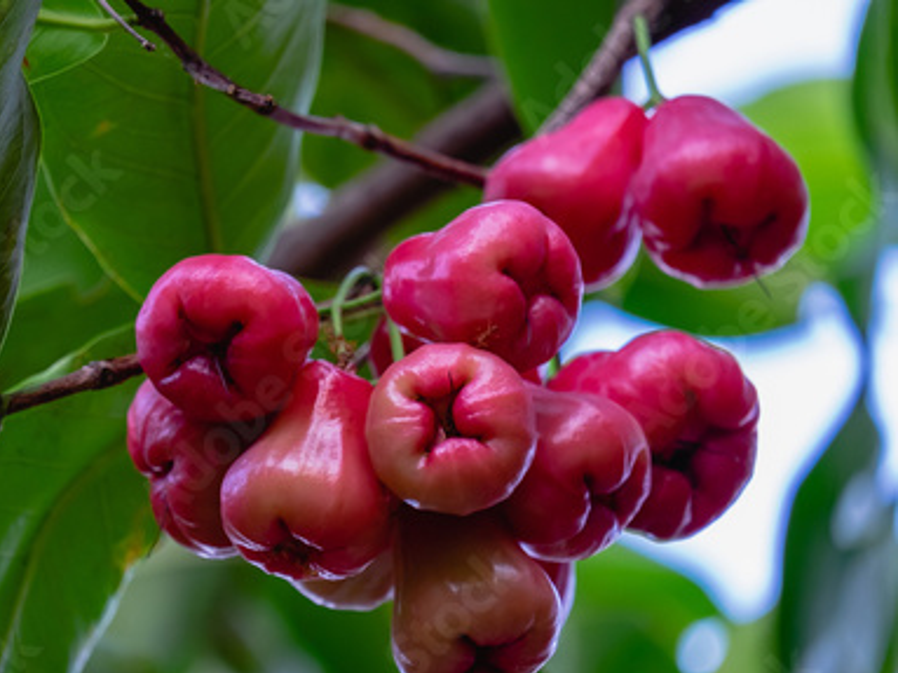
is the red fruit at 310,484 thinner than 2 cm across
nope

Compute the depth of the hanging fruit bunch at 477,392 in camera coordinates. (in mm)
approx. 473 mm

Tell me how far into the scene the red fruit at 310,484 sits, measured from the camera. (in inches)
approx. 18.8 in

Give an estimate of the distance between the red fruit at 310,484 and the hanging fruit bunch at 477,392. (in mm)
approx. 42 mm

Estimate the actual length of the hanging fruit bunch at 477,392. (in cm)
approx. 16.2 cm

